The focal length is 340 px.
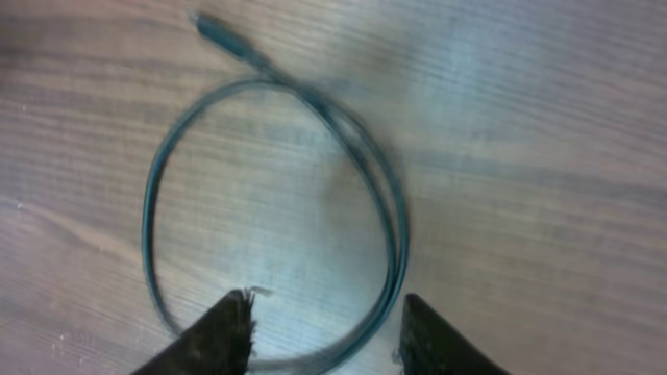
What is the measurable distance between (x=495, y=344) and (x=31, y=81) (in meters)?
0.28

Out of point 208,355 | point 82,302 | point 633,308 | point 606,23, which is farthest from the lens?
point 82,302

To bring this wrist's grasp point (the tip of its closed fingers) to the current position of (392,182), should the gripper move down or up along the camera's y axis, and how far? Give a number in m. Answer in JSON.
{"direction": "up", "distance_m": 0.036}

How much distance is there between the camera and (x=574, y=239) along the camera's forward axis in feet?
0.51

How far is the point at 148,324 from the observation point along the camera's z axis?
0.20m

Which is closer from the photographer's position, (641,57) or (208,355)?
(208,355)

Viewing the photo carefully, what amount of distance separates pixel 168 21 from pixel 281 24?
56mm

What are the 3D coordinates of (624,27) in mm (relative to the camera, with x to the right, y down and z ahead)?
(119, -64, 135)

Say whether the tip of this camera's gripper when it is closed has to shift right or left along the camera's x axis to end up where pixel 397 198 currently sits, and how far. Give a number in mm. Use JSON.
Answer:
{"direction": "right", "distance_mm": 33}

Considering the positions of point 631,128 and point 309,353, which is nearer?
point 631,128

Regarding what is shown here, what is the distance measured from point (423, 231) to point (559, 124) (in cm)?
7.6

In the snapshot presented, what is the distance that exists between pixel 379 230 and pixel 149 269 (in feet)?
0.44

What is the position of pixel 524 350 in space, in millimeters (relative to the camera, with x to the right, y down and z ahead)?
(100, 85, 172)

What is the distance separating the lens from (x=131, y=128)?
0.575 feet

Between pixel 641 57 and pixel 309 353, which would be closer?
pixel 641 57

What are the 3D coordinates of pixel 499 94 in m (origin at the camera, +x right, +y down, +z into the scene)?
(0.074, -0.040, 0.147)

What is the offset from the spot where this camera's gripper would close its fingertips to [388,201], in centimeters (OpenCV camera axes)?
(2.8, -2.7, 7.0)

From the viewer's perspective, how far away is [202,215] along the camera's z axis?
7.11 inches

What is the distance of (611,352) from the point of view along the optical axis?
6.52 inches

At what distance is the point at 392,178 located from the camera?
16.2 centimetres

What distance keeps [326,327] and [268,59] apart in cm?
14.2

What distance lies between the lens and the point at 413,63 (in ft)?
0.49

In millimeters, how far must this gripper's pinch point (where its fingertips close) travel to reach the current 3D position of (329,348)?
109

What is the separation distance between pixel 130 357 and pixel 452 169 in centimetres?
22.3

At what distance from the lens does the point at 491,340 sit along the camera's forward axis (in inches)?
6.82

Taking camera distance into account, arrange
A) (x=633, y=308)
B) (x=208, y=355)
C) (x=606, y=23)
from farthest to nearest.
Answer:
(x=633, y=308), (x=606, y=23), (x=208, y=355)

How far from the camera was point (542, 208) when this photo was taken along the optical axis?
155 mm
